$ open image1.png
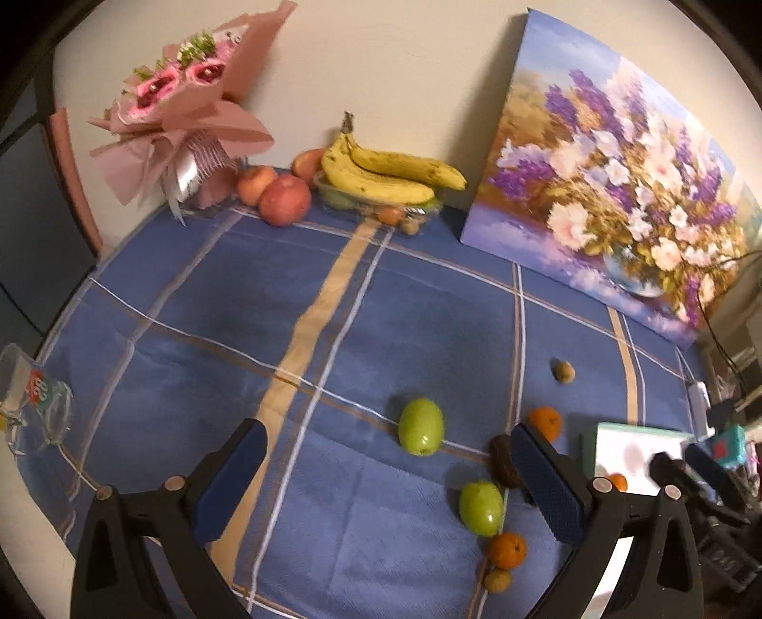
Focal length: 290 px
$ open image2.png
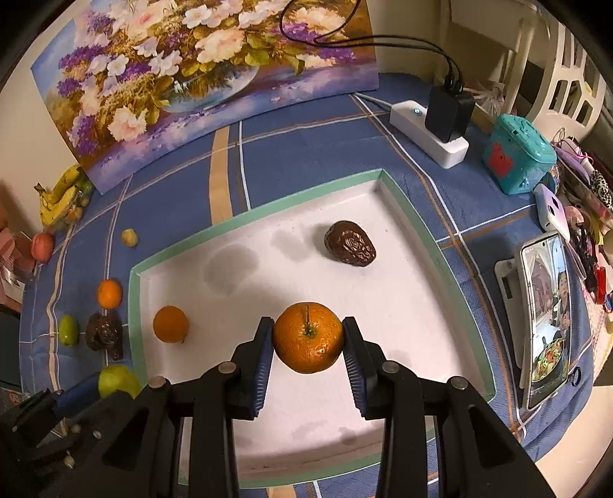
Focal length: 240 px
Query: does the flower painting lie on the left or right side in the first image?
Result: right
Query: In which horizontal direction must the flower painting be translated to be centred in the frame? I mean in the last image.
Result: right
